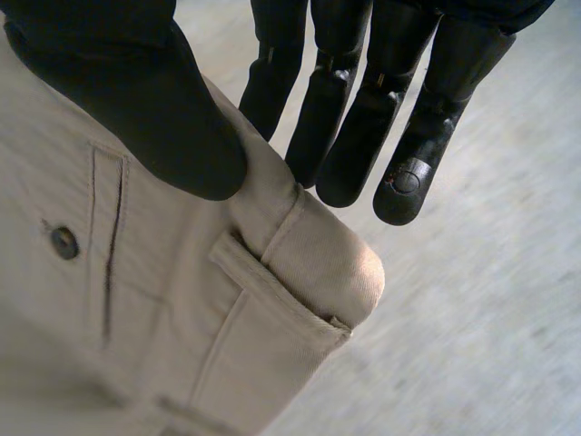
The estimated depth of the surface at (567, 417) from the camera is 53.8 centimetres.
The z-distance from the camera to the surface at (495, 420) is 53.1 centimetres.
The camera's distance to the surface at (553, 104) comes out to 79.2 centimetres.
